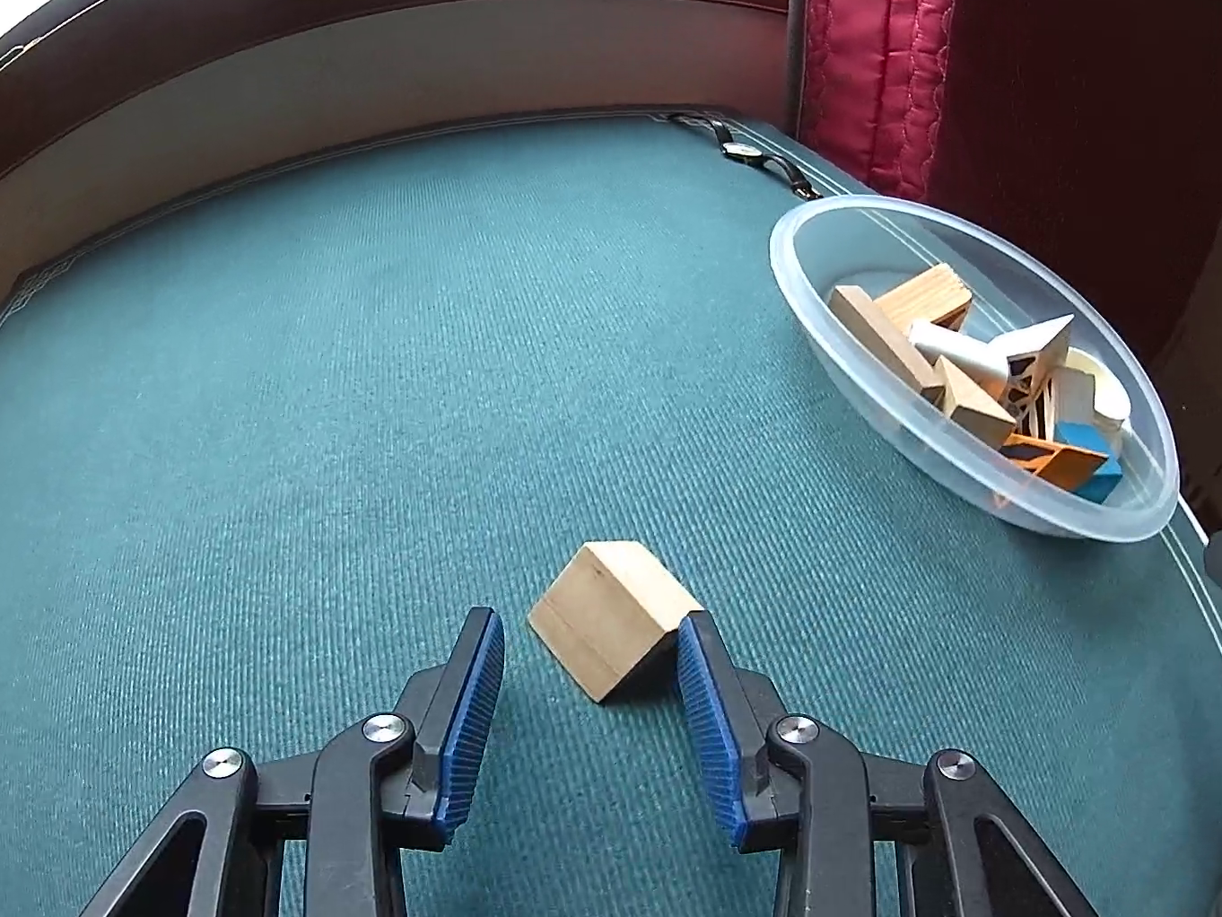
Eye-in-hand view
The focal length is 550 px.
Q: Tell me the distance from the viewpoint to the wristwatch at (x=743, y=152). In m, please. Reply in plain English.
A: The wristwatch at (x=743, y=152) sits 0.351m from the camera.
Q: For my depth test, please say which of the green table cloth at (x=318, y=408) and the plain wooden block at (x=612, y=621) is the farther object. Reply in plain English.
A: Comparing the green table cloth at (x=318, y=408) with the plain wooden block at (x=612, y=621), the object at greater depth is the green table cloth.
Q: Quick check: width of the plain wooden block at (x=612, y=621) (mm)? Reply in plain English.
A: For the plain wooden block at (x=612, y=621), the width is 35mm.
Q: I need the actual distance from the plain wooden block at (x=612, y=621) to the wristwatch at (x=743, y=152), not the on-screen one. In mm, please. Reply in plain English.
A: Going straight from the plain wooden block at (x=612, y=621) to the wristwatch at (x=743, y=152) covers 378mm.
